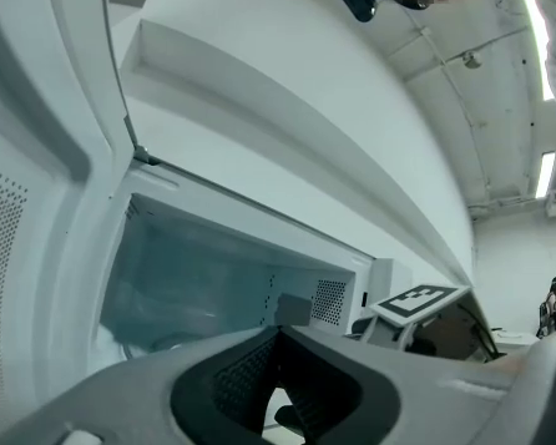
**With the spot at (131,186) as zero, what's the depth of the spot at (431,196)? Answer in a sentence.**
The gap is 39.2 in.

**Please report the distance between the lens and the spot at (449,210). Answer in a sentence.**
It's 57.3 in away.

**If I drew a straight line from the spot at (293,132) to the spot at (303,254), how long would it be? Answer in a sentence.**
My estimate is 23.6 in.

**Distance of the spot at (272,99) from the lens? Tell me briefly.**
21.7 in or so.

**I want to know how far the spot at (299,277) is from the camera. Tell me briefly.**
14.1 in or so.

